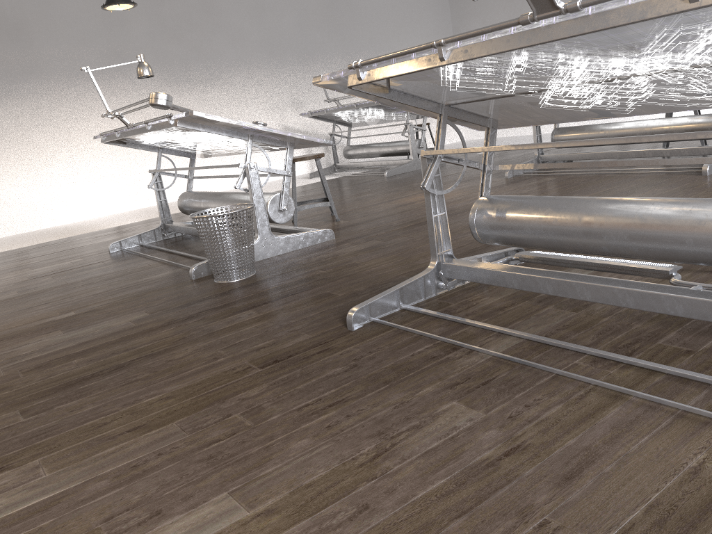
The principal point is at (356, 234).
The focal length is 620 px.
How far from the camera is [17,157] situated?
289 inches

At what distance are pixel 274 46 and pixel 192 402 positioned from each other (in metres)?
8.17

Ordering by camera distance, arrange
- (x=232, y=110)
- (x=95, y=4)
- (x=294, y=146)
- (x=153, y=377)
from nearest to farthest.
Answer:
(x=153, y=377) < (x=294, y=146) < (x=95, y=4) < (x=232, y=110)

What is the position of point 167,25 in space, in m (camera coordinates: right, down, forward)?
(-2.53, -2.82, 8.29)

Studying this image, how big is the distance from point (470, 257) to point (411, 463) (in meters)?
1.34

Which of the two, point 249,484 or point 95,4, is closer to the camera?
point 249,484

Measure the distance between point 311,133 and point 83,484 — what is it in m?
8.56

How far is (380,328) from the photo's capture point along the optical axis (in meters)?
2.19

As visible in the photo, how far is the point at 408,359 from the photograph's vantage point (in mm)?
1886

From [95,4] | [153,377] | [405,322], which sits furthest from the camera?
[95,4]

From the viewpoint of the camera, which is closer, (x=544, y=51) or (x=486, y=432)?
(x=486, y=432)

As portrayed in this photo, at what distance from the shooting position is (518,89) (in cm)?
202

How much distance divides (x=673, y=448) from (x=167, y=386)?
1439mm

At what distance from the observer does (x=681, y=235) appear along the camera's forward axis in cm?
177

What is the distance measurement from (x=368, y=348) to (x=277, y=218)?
1.95 meters

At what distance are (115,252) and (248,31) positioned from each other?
520 centimetres

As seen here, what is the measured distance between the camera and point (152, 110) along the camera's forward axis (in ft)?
27.0

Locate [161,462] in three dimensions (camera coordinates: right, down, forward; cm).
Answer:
(-48, 56, 151)

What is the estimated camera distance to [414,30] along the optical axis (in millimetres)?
10837

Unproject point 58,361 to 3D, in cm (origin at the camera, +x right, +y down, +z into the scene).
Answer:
(-116, 49, 240)

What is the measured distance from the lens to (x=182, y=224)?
482 cm

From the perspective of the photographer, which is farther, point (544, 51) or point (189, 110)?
point (189, 110)

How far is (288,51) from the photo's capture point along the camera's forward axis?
30.8 ft
